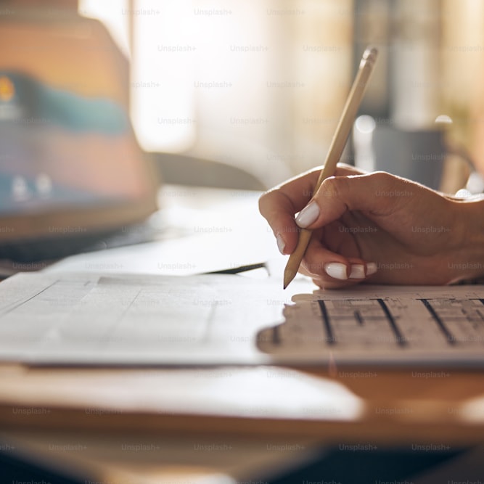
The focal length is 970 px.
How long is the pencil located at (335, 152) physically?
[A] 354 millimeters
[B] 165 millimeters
[B]
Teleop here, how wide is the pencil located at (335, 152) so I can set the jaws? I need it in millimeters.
8 millimeters
